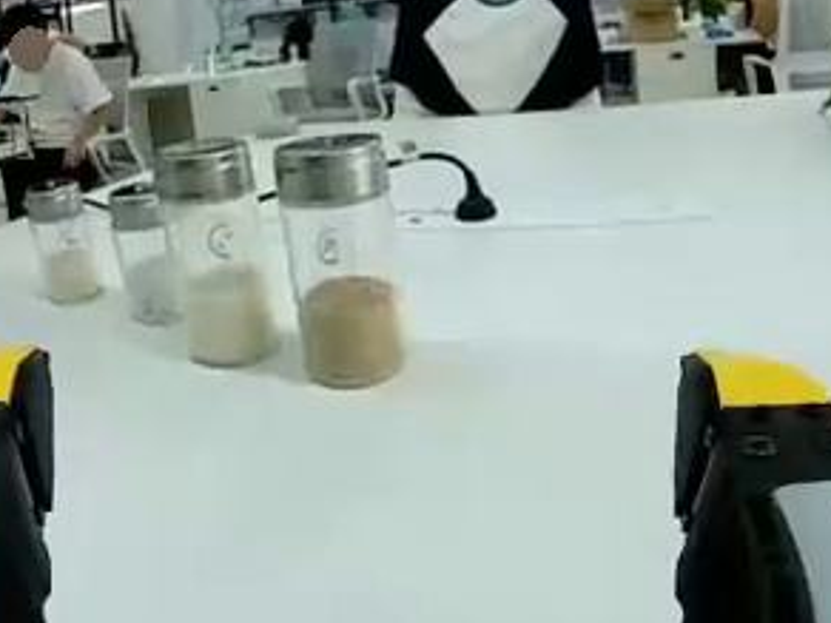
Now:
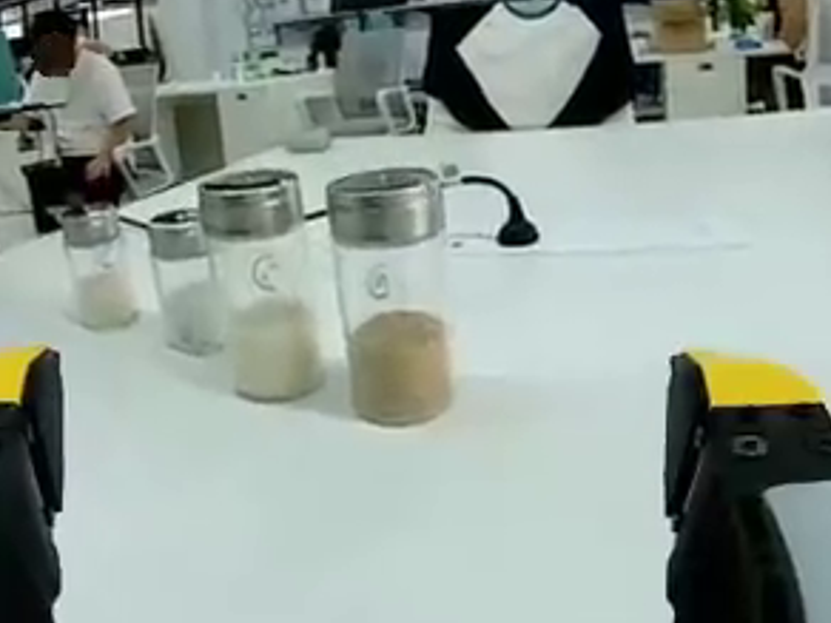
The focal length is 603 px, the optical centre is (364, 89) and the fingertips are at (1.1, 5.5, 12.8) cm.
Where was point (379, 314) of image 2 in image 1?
[330, 279]
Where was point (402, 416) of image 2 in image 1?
[353, 379]
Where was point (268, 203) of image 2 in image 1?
[220, 167]
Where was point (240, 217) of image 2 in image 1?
[192, 181]
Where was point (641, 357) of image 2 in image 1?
[603, 326]
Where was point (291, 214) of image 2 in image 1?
[242, 180]
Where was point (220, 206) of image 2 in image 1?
[173, 170]
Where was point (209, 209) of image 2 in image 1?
[163, 174]
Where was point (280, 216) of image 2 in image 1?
[231, 180]
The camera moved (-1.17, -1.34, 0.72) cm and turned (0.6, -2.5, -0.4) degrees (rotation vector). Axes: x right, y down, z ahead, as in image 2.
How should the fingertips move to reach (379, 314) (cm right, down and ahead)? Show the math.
Match in image 1: (330, 279)
Lens distortion: too large to triangulate
Depth: about 26.0 cm
Right of the camera: about 0.7 cm
Down from the camera: about 10.2 cm
From the fingertips = (right, down, depth) - fingertips = (0.7, 10.2, 26.0) - (1.1, 5.5, 12.8) = (-0.4, 4.7, 13.2) cm
Would closing now pinch that exact spot? no
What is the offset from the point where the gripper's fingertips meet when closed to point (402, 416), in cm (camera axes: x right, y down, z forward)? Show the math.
Match in image 1: (353, 379)
Lens distortion: too large to triangulate
Depth: about 26.0 cm
Right of the camera: about 1.8 cm
Down from the camera: about 15.8 cm
From the fingertips = (right, down, depth) - fingertips = (1.8, 15.8, 26.0) - (1.1, 5.5, 12.8) = (0.7, 10.3, 13.2) cm
Would closing now pinch that exact spot? no
